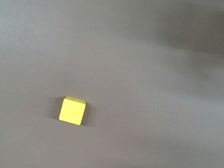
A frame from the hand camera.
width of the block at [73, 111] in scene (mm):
55
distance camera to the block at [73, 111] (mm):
533
